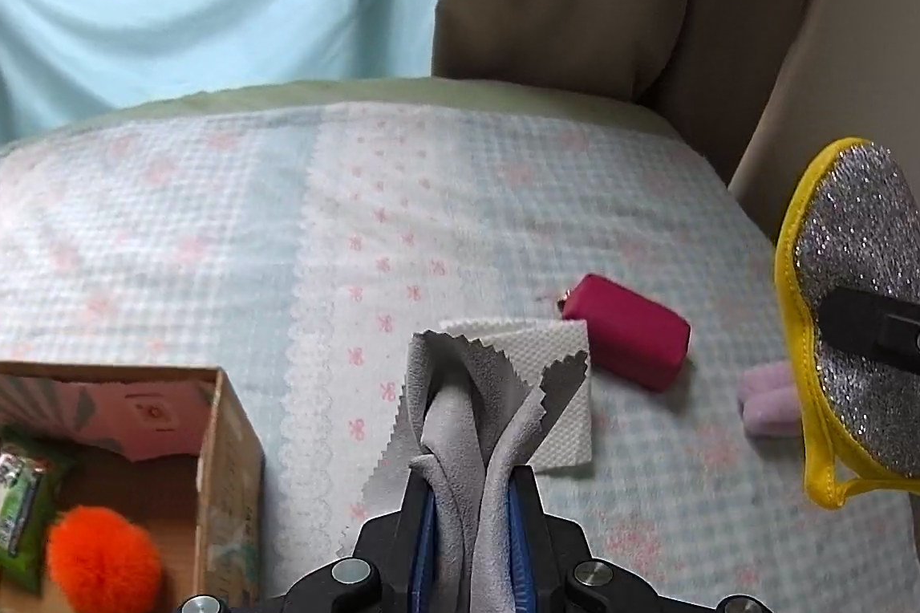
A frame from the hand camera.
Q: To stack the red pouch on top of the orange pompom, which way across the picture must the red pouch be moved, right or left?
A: Left.
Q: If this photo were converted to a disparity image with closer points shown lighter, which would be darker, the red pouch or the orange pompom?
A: The red pouch.
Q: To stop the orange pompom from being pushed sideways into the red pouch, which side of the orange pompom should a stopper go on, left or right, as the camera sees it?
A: Right.
